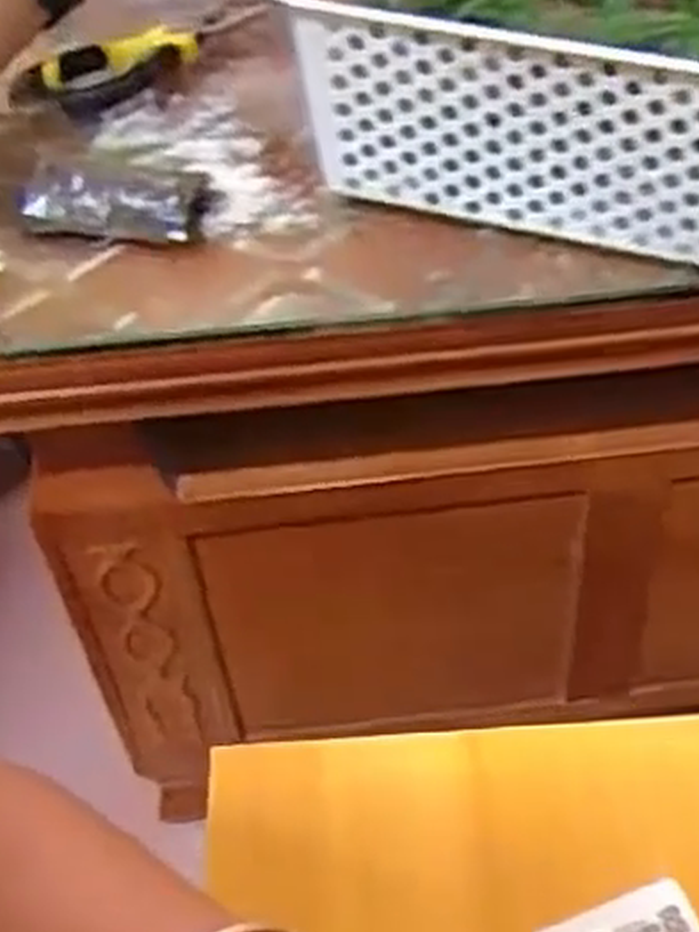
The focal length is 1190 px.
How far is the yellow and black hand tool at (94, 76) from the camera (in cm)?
72.8
